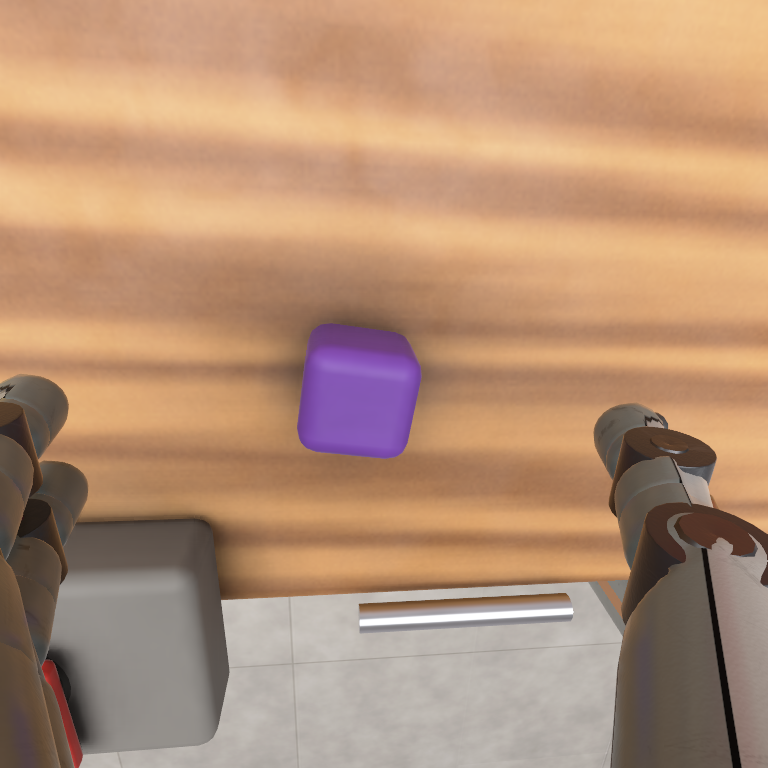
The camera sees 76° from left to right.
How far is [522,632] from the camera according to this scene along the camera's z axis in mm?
1360

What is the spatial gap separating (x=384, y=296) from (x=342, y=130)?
0.198ft

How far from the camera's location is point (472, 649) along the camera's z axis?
1366mm

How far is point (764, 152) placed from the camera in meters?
0.187

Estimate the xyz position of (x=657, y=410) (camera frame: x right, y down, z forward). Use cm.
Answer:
(12.7, 1.2, 22.7)

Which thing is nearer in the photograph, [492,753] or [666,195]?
[666,195]

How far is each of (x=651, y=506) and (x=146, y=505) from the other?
20.5 cm

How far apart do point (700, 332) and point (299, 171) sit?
0.181m

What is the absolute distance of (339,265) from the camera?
0.188 meters

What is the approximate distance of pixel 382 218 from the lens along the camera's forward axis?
183mm

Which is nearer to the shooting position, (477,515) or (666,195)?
(666,195)

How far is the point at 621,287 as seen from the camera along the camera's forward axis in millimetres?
202

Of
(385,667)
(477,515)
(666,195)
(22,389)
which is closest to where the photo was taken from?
(22,389)

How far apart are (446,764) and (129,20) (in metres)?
1.943

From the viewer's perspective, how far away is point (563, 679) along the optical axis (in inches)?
57.17

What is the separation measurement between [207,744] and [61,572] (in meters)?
1.697

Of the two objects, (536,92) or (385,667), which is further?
(385,667)

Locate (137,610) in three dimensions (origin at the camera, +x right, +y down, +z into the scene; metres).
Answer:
(-0.096, 0.088, 0.191)

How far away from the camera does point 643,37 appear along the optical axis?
0.554 feet

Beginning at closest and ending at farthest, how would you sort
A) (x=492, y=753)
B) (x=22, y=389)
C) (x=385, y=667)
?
(x=22, y=389) → (x=385, y=667) → (x=492, y=753)

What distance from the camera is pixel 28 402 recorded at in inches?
4.06

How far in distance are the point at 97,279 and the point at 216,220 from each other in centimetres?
5.0

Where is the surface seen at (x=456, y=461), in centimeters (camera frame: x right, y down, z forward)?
(3.4, 3.6, 22.7)
